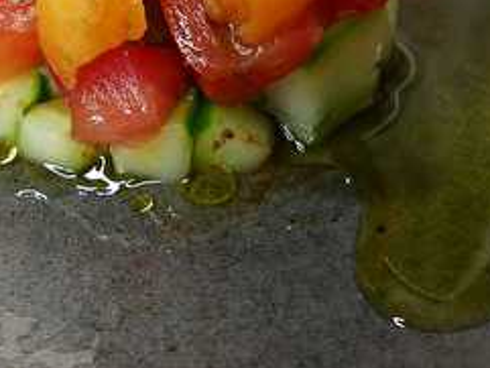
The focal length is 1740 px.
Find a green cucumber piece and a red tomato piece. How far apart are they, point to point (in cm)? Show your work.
Green cucumber piece: pixel (336, 76), depth ≈ 25.6 cm
Red tomato piece: pixel (224, 49), depth ≈ 24.1 cm
Offset across the image ≈ 1.8 cm
Depth offset = 25.6 − 24.1 = 1.5 cm
Straight-line distance = √(offset across the image² + depth offset²) = √(1.8² + 1.5²) = 2.3 cm
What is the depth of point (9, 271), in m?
0.233
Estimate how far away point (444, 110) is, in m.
0.261
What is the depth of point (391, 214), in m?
0.241
